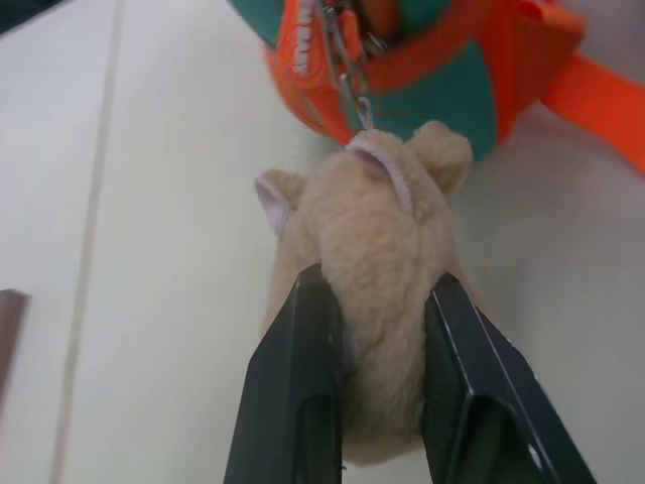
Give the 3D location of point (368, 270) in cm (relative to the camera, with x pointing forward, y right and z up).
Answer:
(7.2, 0.8, -0.5)

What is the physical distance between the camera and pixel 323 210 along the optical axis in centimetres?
8.8

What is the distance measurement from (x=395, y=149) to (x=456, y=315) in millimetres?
39

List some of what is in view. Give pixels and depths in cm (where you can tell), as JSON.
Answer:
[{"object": "tan plush toy", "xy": [373, 292], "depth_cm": 7.1}, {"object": "little chain", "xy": [348, 76]}]

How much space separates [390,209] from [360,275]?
0.055 ft

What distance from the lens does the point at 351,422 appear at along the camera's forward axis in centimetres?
6.9

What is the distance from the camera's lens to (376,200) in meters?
0.082

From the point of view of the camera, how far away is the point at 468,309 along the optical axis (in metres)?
0.068

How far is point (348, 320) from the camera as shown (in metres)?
0.070

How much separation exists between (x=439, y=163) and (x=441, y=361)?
56 millimetres

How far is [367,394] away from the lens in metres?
0.068

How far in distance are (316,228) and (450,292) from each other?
0.032 meters

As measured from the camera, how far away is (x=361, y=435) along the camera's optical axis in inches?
2.71

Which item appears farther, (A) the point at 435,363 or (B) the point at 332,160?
(B) the point at 332,160

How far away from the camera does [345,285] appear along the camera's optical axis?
0.236 feet

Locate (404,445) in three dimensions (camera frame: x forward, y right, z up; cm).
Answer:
(7.0, 1.5, -3.6)

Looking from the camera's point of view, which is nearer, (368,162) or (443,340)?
(443,340)
